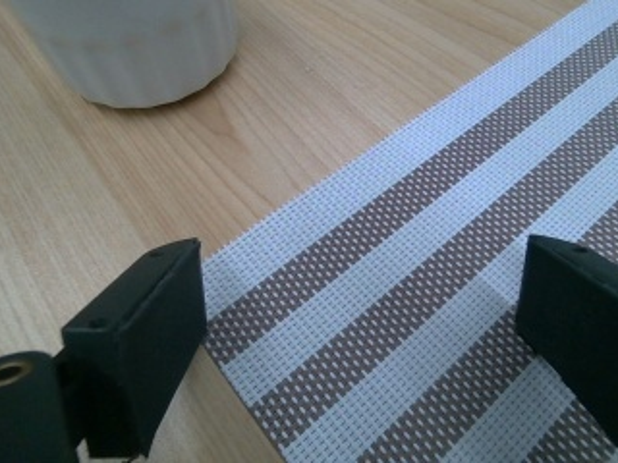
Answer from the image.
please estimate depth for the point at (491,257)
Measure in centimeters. Approximately 11.2 centimeters.
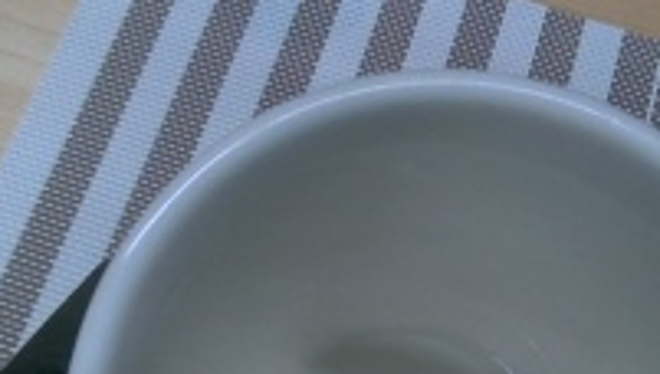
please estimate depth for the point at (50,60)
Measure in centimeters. Approximately 20.9 centimeters.
